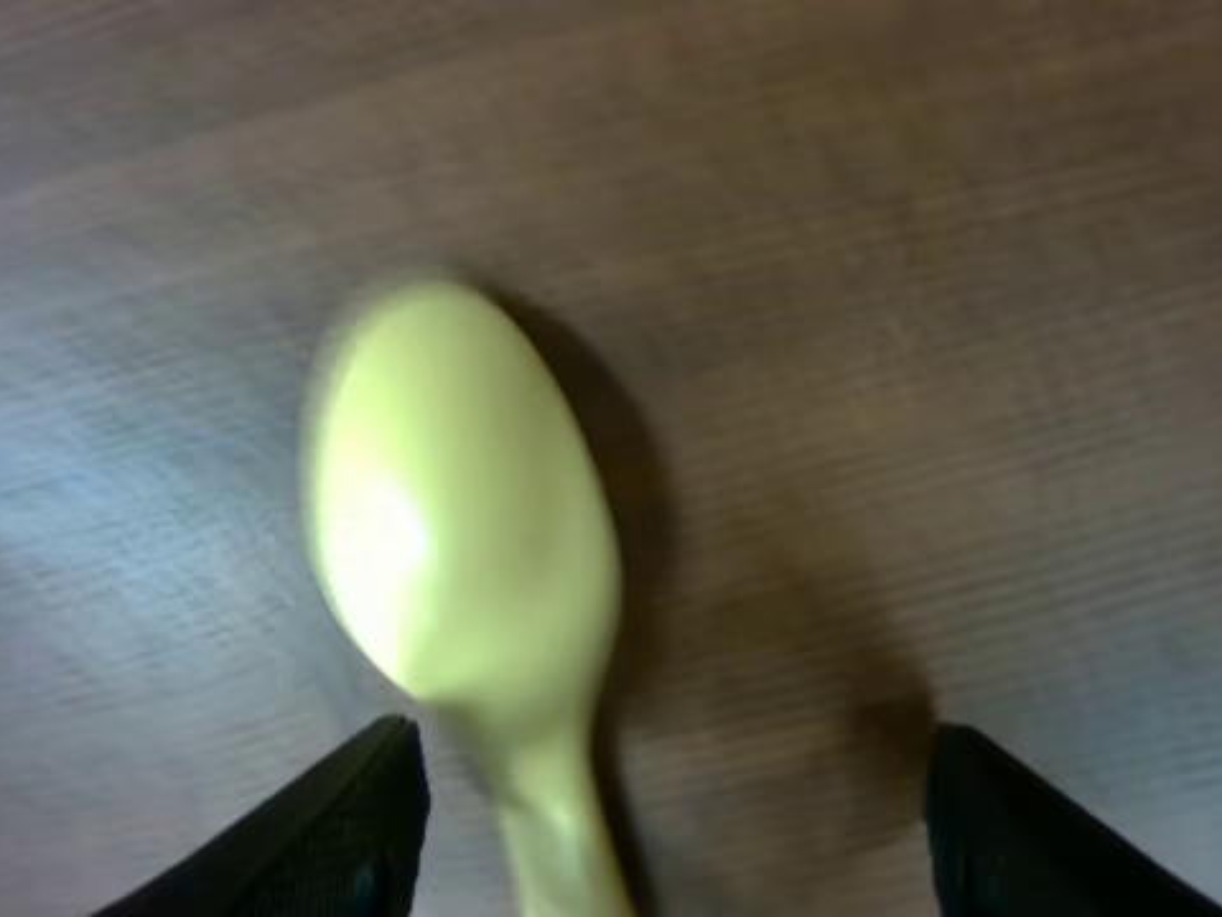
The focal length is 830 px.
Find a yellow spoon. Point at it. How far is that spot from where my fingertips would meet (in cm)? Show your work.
Where the fingertips would meet: at (672, 759), depth ≈ 9.5 cm
Yellow spoon: at (459, 510), depth ≈ 8.9 cm
Ahead = object depth - fingertip depth = 8.9 - 9.5 = -0.6 cm
Right of the fingertips ≈ -2.3 cm
Down from the fingertips ≈ -2.9 cm
Distance = √(ahead² + right² + down²) = √((-0.6)² + (-2.3)² + (-2.9)²) = 3.7 cm
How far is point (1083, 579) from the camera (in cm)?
9.5
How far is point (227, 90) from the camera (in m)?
0.10
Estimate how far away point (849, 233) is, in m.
0.09
